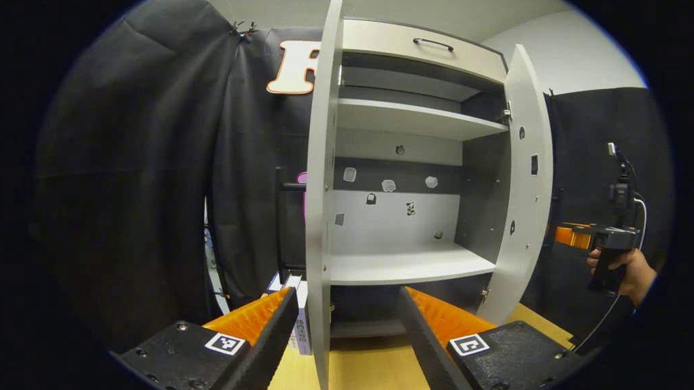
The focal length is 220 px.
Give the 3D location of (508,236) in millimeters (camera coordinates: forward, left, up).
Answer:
(432, -409, -120)

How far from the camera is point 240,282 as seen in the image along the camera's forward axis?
2.460ft

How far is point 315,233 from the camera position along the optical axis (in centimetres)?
17.3

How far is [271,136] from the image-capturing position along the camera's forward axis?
71.9cm

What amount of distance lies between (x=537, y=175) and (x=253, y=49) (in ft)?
3.527

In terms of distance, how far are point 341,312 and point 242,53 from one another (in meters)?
1.145

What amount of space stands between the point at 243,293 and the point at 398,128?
93.8cm

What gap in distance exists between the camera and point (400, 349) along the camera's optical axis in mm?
490

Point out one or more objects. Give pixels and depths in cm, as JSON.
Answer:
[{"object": "open cabinet", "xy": [406, 172], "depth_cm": 71.2}]

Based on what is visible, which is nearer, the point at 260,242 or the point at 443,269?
the point at 443,269

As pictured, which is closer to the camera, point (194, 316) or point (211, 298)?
point (194, 316)

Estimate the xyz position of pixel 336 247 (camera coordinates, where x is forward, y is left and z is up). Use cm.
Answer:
(67.3, 3.3, -19.1)

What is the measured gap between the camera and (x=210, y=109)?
575mm

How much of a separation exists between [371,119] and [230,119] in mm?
509

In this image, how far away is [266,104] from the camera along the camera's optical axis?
2.293ft

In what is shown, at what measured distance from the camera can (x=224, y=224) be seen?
702 mm

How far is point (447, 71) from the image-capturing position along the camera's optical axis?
445 millimetres
